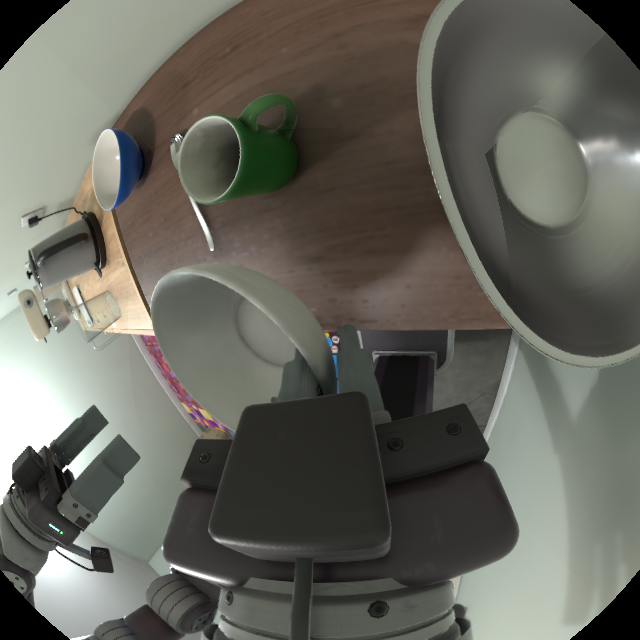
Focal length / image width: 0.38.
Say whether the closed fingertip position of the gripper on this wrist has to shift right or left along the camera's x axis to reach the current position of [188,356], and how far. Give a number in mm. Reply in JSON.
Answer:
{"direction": "left", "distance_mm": 122}

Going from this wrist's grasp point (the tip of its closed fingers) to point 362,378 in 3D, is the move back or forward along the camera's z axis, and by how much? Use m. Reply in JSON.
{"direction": "back", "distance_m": 0.055}

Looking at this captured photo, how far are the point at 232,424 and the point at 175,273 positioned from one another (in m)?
0.140

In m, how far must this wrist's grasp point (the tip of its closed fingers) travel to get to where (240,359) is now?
0.099

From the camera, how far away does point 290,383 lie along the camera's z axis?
0.110 meters

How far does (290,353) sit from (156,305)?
112mm

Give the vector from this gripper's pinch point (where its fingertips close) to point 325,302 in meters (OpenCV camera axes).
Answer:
(0.000, -0.038, 0.138)

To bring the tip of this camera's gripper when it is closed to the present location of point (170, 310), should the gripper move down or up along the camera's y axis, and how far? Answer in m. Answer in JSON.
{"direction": "up", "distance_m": 0.024}

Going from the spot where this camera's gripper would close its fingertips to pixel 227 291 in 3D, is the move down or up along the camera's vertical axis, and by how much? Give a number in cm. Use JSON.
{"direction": "up", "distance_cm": 3.9}

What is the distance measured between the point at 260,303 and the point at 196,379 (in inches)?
5.54

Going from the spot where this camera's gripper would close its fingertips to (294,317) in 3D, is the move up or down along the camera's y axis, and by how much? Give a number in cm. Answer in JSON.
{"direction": "up", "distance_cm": 1.8}

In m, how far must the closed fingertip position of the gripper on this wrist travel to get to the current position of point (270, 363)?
0.078

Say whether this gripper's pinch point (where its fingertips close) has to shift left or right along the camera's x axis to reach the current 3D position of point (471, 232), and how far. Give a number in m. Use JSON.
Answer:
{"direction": "right", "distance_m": 0.085}

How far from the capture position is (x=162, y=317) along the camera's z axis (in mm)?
159

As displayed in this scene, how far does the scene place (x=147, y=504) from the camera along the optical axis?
211.5 centimetres

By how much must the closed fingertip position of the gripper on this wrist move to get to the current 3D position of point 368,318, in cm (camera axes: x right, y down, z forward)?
(5.1, -1.9, 12.7)

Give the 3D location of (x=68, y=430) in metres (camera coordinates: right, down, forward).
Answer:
(-0.277, 0.122, 0.145)

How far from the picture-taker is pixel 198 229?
1.025ft

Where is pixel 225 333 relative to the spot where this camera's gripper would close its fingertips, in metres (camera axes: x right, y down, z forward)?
(-0.090, -0.005, 0.048)

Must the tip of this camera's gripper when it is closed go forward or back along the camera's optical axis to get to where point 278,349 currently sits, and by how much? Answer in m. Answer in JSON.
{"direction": "forward", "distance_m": 0.045}
